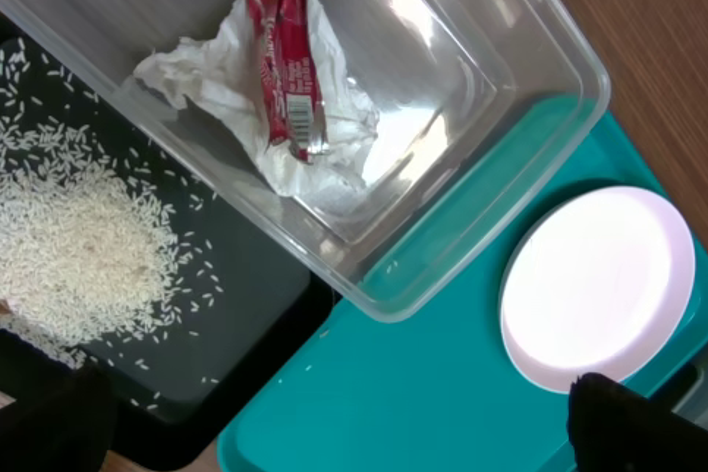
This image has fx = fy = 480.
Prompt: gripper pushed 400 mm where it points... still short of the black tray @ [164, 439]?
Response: No

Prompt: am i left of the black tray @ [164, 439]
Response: No

